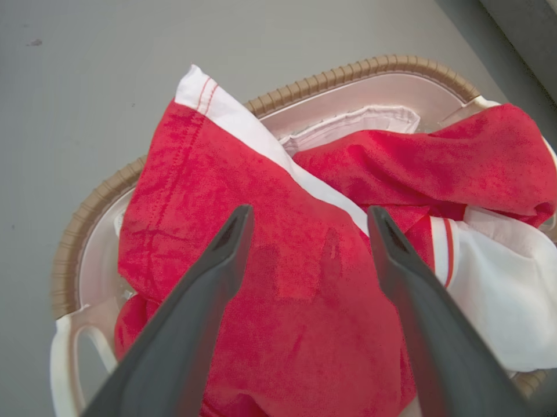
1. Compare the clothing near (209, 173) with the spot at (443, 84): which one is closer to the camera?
The clothing near (209, 173)
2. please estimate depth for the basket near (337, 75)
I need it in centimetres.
About 17.9 centimetres
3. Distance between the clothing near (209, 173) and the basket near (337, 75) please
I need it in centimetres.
About 10.5 centimetres
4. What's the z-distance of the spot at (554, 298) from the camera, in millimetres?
About 164 millimetres
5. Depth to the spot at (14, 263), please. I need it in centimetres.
About 29.6 centimetres
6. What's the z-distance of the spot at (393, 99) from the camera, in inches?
About 8.5 inches
